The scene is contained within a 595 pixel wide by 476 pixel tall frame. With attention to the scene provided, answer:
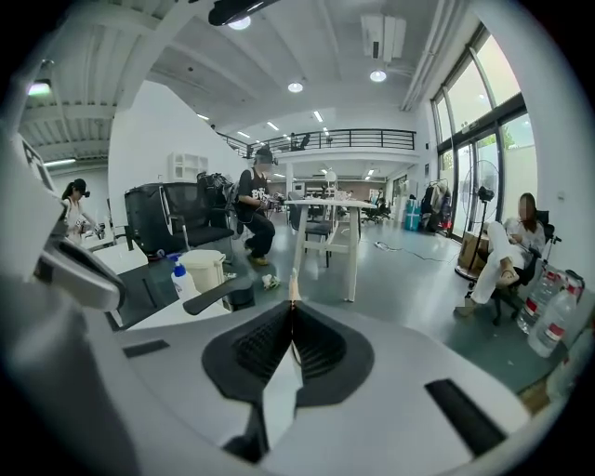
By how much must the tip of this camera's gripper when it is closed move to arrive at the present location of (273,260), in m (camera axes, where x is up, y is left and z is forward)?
(-0.269, 0.266, 1.588)

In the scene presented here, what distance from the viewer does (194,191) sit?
1.37m

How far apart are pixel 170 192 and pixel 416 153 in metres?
6.52

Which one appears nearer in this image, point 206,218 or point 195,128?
point 206,218

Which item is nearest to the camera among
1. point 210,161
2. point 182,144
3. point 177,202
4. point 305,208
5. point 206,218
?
point 305,208

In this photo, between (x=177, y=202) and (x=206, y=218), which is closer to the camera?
(x=177, y=202)

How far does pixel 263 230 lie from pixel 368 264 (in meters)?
1.30

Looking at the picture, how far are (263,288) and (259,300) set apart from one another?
152mm

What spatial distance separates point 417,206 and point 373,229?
1.48m

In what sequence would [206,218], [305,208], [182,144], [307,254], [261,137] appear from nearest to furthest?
[305,208] < [206,218] < [307,254] < [182,144] < [261,137]

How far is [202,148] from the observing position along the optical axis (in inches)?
116.97

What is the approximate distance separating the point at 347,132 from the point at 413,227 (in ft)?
14.41

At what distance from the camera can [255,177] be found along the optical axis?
1519mm

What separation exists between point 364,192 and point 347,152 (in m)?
2.68

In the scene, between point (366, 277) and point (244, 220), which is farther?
point (244, 220)

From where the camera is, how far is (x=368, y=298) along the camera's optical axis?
100.4 centimetres

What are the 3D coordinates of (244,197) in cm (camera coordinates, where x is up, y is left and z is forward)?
(38.9, 53.7, 140.6)

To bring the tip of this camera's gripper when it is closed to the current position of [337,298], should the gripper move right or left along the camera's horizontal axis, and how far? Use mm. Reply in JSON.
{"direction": "right", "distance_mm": 336}

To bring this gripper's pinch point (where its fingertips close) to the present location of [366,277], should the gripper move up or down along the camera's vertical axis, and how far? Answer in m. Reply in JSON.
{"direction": "down", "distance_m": 0.381}

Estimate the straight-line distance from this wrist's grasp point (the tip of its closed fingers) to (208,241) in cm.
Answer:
127.1

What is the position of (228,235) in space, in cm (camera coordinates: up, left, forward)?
(-1.1, 68.5, 134.2)

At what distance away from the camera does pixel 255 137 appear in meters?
6.74

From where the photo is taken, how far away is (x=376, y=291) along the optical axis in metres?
1.09

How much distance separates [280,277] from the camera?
1.33m

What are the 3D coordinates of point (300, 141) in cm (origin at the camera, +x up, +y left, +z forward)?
(422.3, -21.2, 573.3)

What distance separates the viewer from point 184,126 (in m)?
2.37

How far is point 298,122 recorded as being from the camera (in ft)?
18.27
